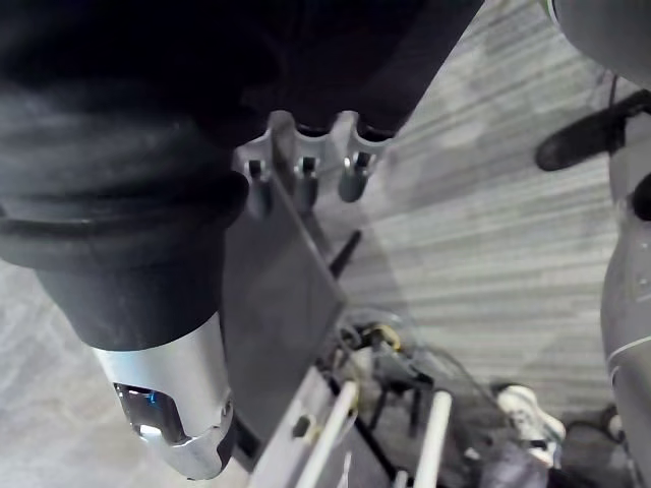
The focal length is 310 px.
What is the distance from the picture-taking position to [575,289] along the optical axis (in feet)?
2.18

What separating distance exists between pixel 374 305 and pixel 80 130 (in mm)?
953

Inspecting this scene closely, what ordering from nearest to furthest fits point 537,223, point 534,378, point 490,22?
point 490,22 → point 537,223 → point 534,378

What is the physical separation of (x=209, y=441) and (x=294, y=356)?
46.8cm

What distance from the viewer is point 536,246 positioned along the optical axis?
64.9 cm

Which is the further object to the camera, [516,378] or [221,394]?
[516,378]

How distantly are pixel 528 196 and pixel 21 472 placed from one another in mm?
1081

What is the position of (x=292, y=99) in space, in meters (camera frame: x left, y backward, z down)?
(0.007, -0.089, -0.045)

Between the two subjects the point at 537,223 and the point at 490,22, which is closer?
the point at 490,22

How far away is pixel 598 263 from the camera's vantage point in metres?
0.61

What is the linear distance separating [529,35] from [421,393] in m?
1.00

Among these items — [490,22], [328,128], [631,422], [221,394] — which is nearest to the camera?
[221,394]

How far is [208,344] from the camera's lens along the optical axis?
3.14 inches

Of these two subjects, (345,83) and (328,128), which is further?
(328,128)

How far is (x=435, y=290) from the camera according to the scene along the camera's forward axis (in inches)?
32.48

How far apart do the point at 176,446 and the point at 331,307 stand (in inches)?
22.33

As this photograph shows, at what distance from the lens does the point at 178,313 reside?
69mm

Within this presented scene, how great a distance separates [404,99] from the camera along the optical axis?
0.10 metres

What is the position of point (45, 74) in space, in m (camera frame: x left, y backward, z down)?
(0.031, -0.035, -0.021)

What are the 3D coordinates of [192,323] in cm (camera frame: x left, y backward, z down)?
(2.9, -7.3, 1.7)

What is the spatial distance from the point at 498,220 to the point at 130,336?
2.401ft

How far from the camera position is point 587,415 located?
2.731 feet

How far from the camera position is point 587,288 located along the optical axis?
25.62 inches
